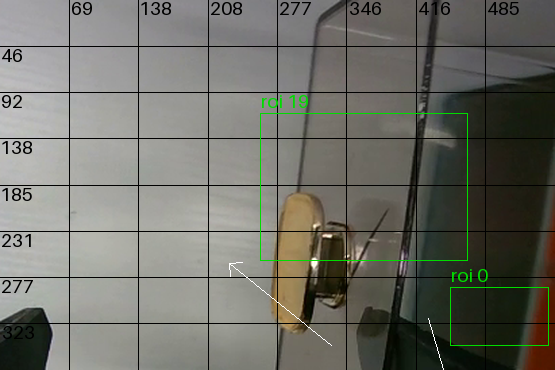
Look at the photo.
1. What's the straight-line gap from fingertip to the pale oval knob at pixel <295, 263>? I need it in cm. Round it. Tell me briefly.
The gap is 3 cm.
